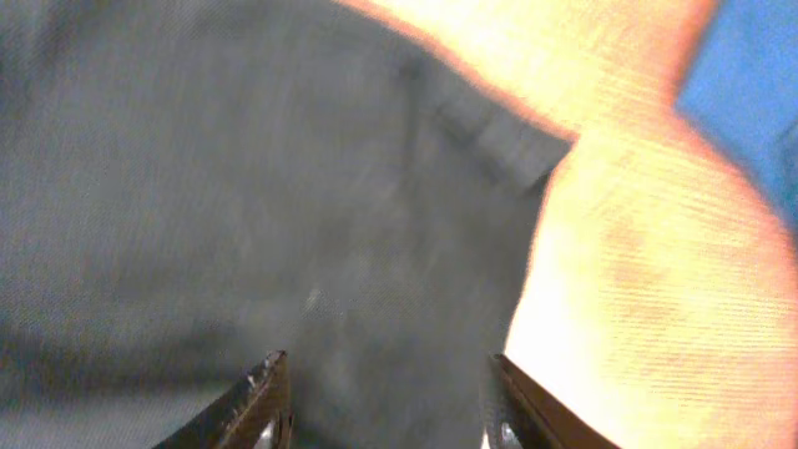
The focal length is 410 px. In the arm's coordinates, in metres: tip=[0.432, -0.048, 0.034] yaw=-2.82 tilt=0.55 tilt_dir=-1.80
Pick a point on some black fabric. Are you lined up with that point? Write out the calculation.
Black fabric: pixel (256, 210)
Spot straight below the gripper: (355, 329)
Error right in the image: about -0.032 m
Error up in the image: about 0.039 m
Image right, in the arm's axes = (cos(yaw), sin(yaw)) = (cos(-2.82), sin(-2.82)) = (-0.949, -0.316)
Image up, in the arm's axes = (-sin(yaw), cos(yaw)) = (0.316, -0.949)
Move = error right * image right + error up * image up = -0.032 * (-0.949, -0.316) + 0.039 * (0.316, -0.949) = (0.043, -0.027) m
Target = tip + move = (0.432, -0.048) + (0.043, -0.027) = (0.475, -0.075) m
Distance to move = sqrt(0.043^2 + (-0.027)^2) = 0.051 m
Lined up (within 0.02 m)? 0.051 >= 0.02, so no
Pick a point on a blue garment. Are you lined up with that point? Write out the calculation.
Blue garment: pixel (738, 99)
Spot straight below the gripper: (355, 329)
Error right in the image: about 0.170 m
Error up in the image: about 0.093 m
Image right, in the arm's axes = (cos(yaw), sin(yaw)) = (cos(-2.82), sin(-2.82)) = (-0.949, -0.316)
Image up, in the arm's axes = (-sin(yaw), cos(yaw)) = (0.316, -0.949)
Move = error right * image right + error up * image up = 0.170 * (-0.949, -0.316) + 0.093 * (0.316, -0.949) = (-0.132, -0.142) m
Target = tip + move = (0.432, -0.048) + (-0.132, -0.142) = (0.300, -0.190) m
Distance to move = sqrt((-0.132)^2 + (-0.142)^2) = 0.194 m
Lined up (within 0.02 m)? 0.194 >= 0.02, so no
